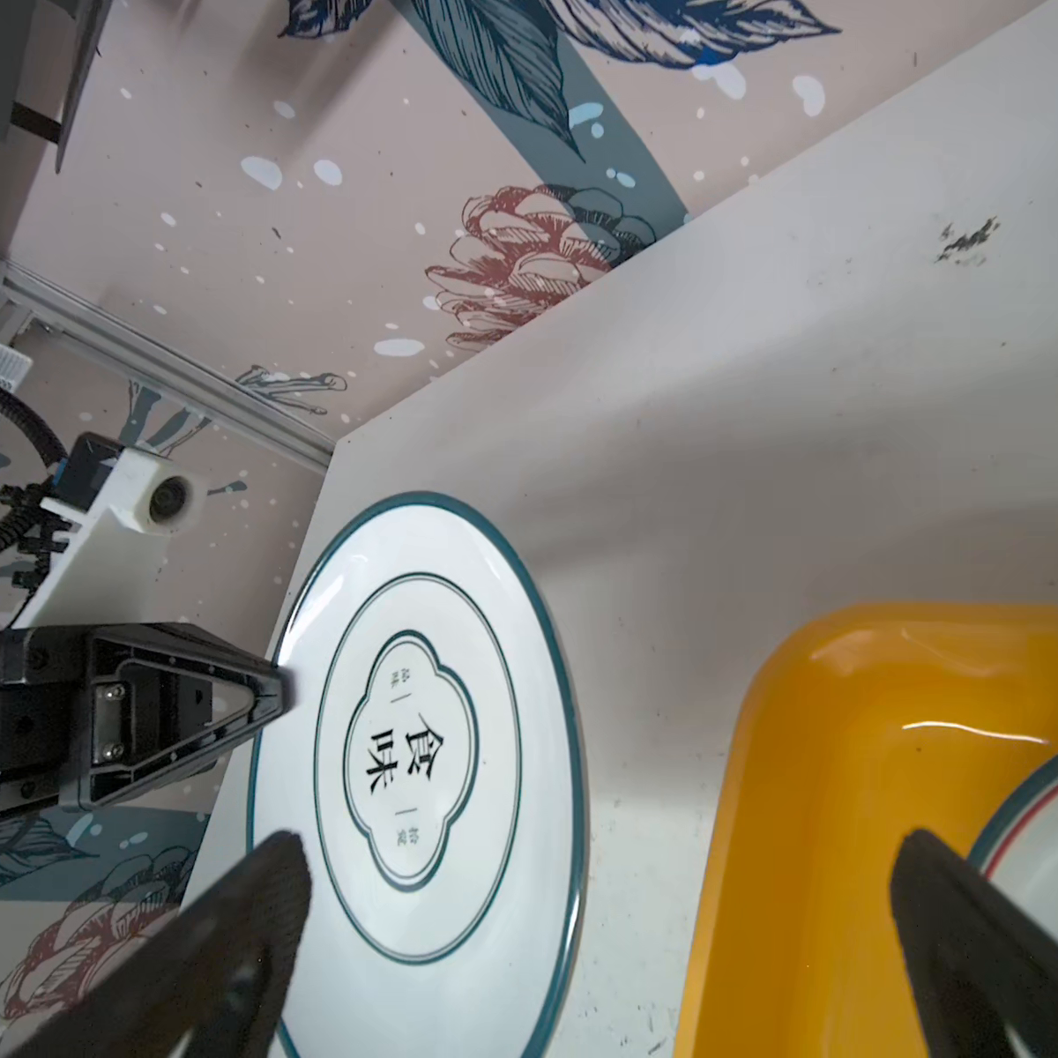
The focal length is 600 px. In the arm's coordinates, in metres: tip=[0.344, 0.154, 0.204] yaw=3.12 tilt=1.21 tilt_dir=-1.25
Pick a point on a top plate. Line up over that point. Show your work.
Top plate: at (419, 762)
Spot straight below the gripper: (943, 913)
Offset right in the picture ~ -0.100 m
Offset up in the picture ~ 0.037 m
Picture right, in the arm's axes = (cos(yaw), sin(yaw)) = (cos(3.12), sin(3.12)) = (-1.000, 0.022)
Picture up, in the arm's axes = (-sin(yaw), cos(yaw)) = (-0.022, -1.000)
Move = offset right * picture right + offset up * picture up = -0.100 * (-1.000, 0.022) + 0.037 * (-0.022, -1.000) = (0.099, -0.039) m
New position = tip + move = (0.344, 0.154) + (0.099, -0.039) = (0.443, 0.115) m
Distance to move = sqrt(0.099**2 + (-0.039)**2) = 0.106 m
Already lined up (within 0.02 m)? 0.106 >= 0.02, so no
